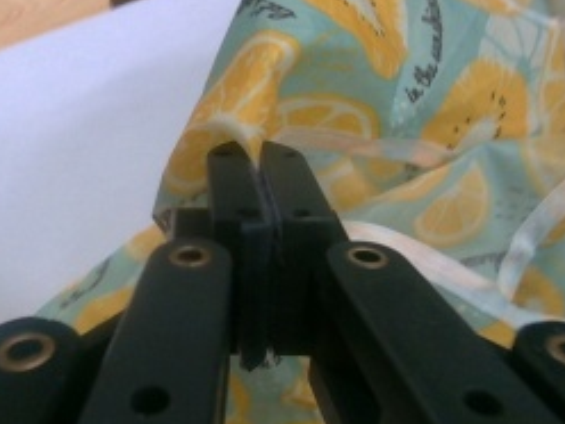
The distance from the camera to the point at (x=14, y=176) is 10 inches.
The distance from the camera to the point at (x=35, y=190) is 10 inches.
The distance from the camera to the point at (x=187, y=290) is 3 inches.
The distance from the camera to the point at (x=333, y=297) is 3 inches.
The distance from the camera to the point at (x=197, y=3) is 16 inches.
